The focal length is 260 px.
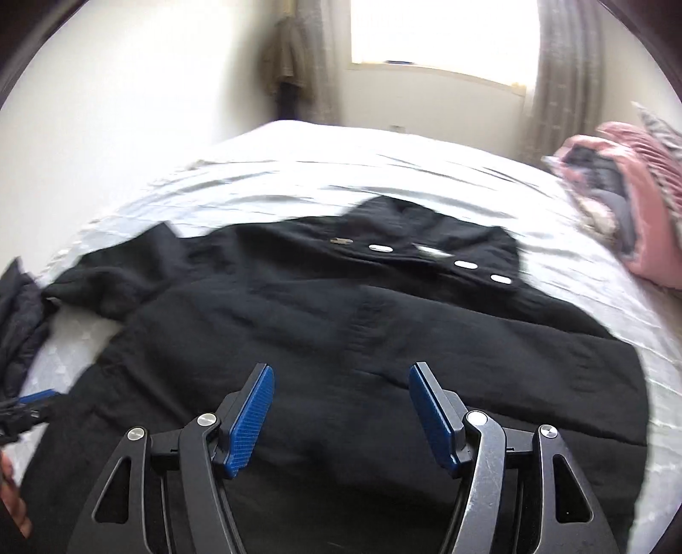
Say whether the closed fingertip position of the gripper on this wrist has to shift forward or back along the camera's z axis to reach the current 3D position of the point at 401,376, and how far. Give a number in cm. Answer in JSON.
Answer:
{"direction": "forward", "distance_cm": 4.6}

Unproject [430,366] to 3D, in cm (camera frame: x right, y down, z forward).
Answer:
(6.3, 4.8, 17.9)

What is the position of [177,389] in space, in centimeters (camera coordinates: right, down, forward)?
(-13.5, 7.4, 17.7)

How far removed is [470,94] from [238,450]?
230.4 centimetres

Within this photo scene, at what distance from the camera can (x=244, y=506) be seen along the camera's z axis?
12.1 cm

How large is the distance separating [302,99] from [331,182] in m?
1.790

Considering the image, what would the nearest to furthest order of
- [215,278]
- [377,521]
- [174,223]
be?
[377,521] → [215,278] → [174,223]

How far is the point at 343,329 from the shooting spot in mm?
214

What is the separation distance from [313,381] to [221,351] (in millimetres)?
86

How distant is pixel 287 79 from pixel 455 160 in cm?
167.9

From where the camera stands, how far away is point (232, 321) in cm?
23.0

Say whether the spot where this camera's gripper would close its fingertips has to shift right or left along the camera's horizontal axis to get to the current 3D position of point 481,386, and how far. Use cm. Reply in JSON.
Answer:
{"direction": "right", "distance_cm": 9.7}

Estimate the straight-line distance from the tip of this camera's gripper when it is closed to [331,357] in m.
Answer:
0.072

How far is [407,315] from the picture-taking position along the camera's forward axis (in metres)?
0.214

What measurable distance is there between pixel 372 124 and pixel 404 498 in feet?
7.782

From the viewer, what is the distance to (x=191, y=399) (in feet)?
0.565

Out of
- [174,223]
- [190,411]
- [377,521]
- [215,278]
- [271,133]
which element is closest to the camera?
[377,521]

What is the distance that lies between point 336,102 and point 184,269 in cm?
224.0

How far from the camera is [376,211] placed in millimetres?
353

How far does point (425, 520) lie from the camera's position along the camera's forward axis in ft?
0.382

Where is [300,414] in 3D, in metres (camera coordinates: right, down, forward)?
(-0.030, 0.080, 0.171)

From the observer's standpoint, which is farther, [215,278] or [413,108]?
[413,108]

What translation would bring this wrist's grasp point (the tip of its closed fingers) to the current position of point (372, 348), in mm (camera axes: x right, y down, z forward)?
(21, 0, 66)

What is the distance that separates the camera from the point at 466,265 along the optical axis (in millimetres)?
273

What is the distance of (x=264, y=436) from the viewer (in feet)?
0.520

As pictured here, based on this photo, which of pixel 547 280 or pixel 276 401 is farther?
pixel 547 280

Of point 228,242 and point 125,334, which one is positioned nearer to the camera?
point 125,334
